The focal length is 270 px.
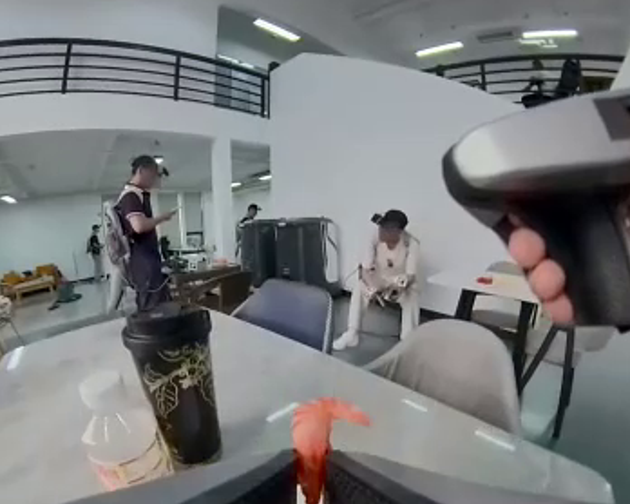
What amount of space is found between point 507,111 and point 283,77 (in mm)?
3299

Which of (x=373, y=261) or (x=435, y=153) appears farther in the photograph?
(x=435, y=153)

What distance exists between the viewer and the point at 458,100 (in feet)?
8.274

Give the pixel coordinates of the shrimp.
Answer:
(314,432)

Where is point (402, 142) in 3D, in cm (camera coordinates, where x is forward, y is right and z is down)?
(296.6, 94.4, -122.6)

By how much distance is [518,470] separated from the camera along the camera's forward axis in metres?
0.214

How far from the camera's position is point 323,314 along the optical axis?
72.4 cm

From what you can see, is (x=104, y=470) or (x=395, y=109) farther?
(x=395, y=109)

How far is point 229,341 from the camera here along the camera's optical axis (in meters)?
0.604

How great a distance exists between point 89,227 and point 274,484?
8.072 m

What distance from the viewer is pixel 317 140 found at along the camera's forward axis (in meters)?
3.788

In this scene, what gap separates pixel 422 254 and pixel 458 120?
142.1 cm

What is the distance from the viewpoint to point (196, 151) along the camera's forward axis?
4.536 metres

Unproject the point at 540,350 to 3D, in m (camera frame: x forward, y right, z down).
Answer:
(1.071, 1.129, 0.429)

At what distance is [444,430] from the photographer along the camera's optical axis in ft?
0.981

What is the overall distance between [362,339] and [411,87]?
271.4cm

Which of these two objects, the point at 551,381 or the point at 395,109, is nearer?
the point at 551,381

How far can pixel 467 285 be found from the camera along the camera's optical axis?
120.5 centimetres
